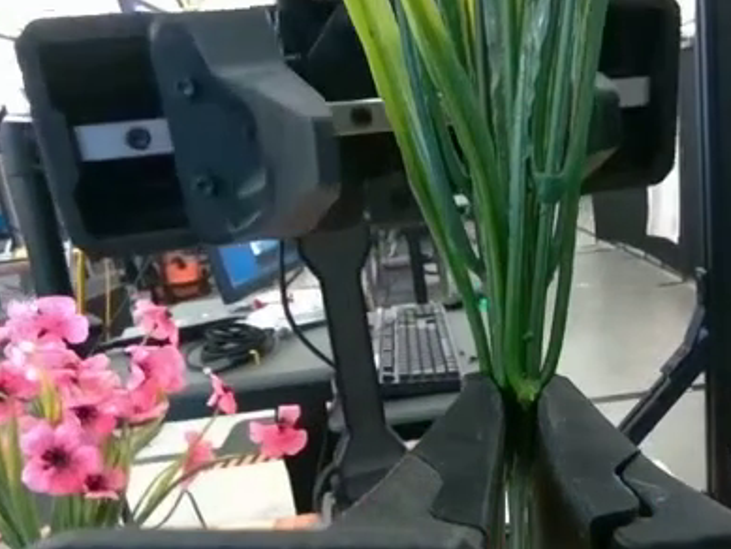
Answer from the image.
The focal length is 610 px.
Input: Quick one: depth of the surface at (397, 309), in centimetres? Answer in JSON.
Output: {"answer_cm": 133.7}
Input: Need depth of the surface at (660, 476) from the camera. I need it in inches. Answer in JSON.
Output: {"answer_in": 2.5}
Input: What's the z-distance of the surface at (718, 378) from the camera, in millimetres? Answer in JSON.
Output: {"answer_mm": 545}
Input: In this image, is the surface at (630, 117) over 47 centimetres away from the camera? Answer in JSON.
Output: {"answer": false}
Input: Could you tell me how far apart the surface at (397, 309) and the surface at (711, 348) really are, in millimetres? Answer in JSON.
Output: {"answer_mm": 836}
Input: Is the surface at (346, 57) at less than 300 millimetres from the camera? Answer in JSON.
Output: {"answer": true}
